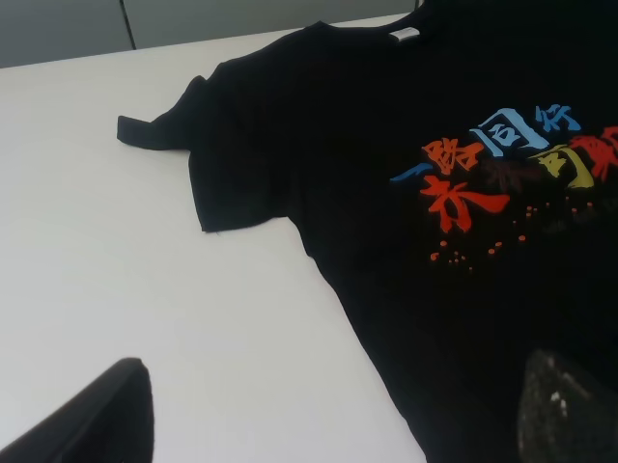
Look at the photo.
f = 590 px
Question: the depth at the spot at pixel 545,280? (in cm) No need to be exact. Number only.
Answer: 45

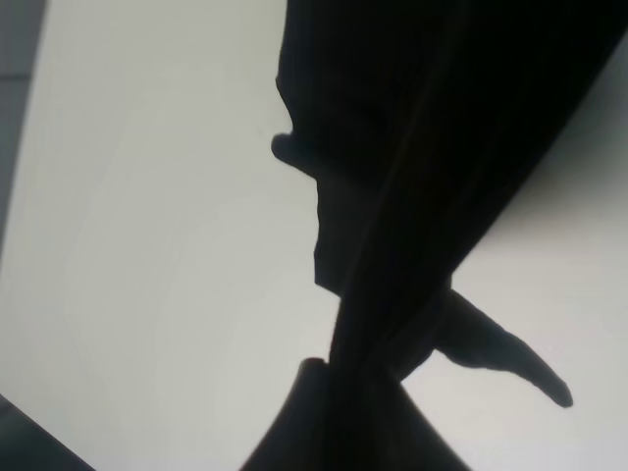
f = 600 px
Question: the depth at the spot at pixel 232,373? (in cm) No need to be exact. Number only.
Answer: 43

